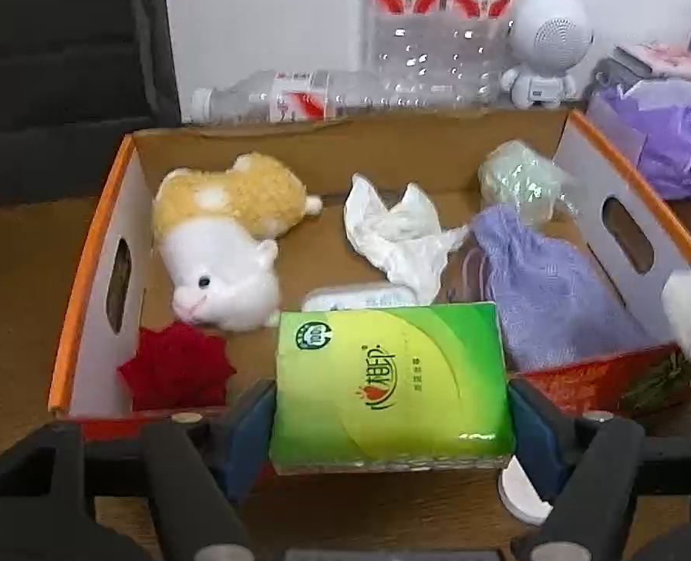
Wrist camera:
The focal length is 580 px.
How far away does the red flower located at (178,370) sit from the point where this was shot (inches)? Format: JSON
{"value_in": 10.9}

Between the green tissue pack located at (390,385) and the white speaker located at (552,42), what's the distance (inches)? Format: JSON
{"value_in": 16.8}

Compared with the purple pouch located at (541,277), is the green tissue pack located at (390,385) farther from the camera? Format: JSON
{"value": false}

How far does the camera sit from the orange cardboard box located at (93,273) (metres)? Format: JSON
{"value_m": 0.274}

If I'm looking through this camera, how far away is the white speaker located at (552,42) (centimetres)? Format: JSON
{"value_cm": 45.5}

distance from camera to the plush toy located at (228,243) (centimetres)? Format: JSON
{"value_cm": 31.6}

